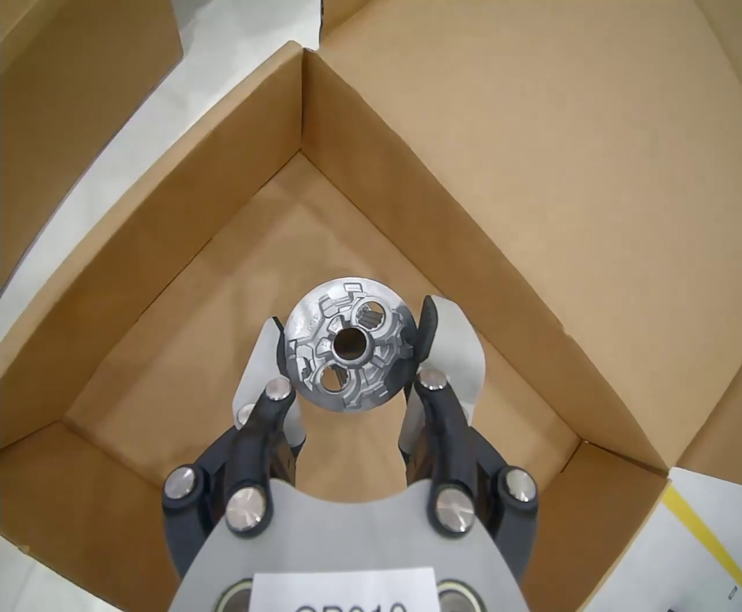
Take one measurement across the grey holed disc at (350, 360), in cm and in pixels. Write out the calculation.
Actual size ≈ 5.6 cm
Edge pixels: (350, 277), (350, 411)
Apparent size = 411 − 277 = 134 px
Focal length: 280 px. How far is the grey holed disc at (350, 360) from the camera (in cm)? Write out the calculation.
Depth = focal length × actual size / apparent size = 280 × 5.6 / 134 = 11.7 cm
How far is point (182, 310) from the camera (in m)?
0.162
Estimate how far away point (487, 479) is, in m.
0.070
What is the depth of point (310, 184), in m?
0.173
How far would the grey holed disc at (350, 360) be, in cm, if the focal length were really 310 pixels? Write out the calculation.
Depth = focal length × actual size / apparent size = 310 × 5.6 / 134 = 13.0 cm
